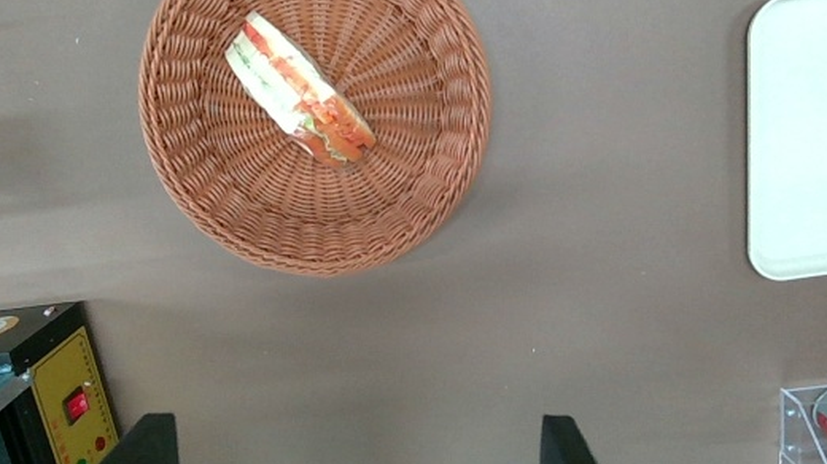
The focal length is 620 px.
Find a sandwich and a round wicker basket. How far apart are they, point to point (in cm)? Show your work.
Sandwich: at (298, 92), depth ≈ 50.1 cm
Round wicker basket: at (217, 204), depth ≈ 55.2 cm
Gap in the image plane ≈ 12.1 cm
Depth gap = 55.2 - 50.1 = 5.1 cm
Total distance = sqrt(gap in the image plane^2 + depth gap^2) = sqrt(12.1^2 + 5.1^2) = 13.1 cm
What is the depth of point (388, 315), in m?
0.620
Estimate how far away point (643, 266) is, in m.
0.602
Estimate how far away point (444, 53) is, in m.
0.527
